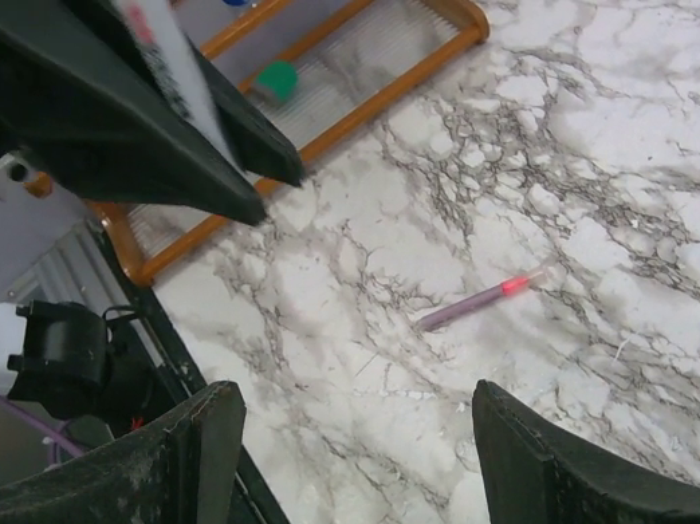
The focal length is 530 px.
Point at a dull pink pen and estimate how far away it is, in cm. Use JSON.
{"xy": [515, 284], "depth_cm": 46.6}
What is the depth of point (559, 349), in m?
0.437
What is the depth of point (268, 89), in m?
0.637
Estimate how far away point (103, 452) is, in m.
0.095
